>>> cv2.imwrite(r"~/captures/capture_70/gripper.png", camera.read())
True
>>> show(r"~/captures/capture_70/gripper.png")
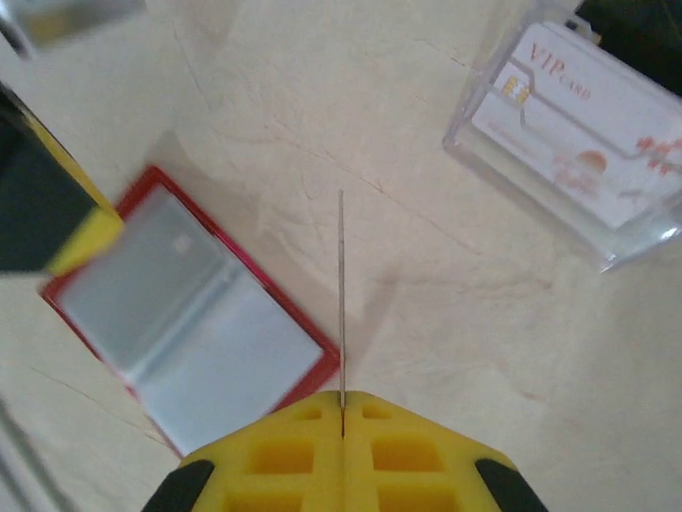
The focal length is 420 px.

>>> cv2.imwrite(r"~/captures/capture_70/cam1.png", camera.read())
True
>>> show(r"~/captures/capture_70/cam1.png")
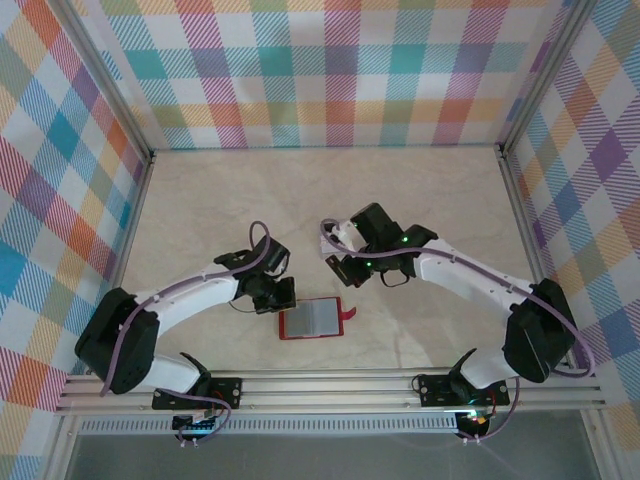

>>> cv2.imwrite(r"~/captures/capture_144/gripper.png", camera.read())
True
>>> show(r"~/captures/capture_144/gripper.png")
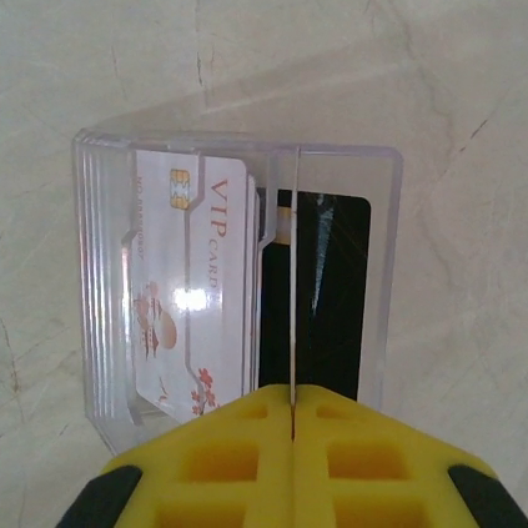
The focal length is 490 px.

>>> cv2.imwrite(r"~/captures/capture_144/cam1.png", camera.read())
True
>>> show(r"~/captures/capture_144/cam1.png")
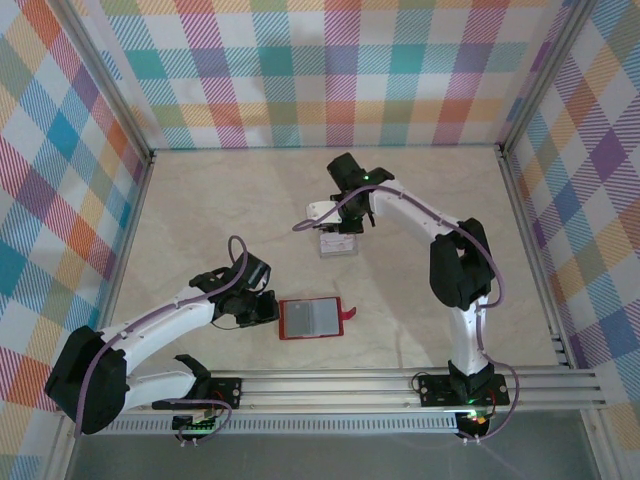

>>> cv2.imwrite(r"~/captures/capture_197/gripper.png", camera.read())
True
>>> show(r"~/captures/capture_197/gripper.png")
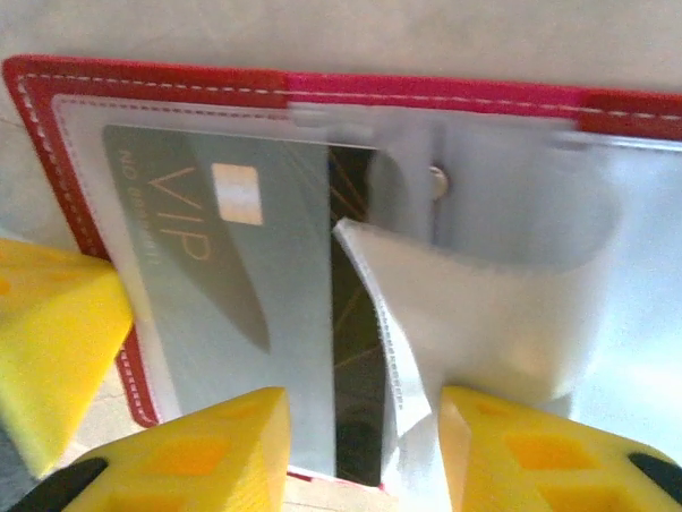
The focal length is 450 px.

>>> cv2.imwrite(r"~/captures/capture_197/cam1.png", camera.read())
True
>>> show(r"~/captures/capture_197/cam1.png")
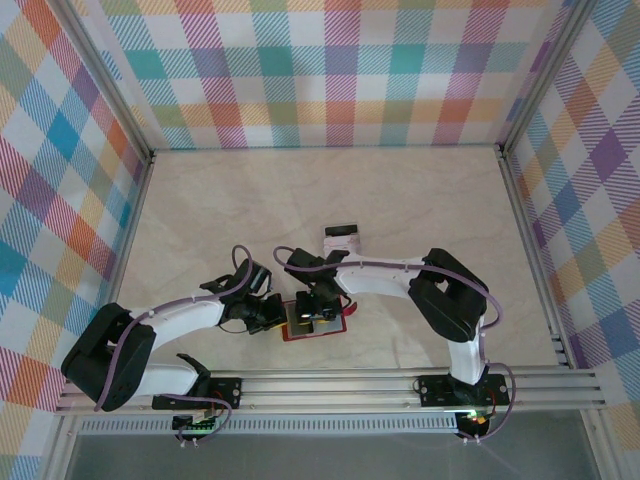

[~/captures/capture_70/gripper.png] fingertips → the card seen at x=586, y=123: 0.16 m
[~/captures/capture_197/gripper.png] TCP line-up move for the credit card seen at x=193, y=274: Left by 0.04 m and up by 0.02 m
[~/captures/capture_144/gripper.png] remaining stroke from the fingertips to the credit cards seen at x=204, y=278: 0.04 m
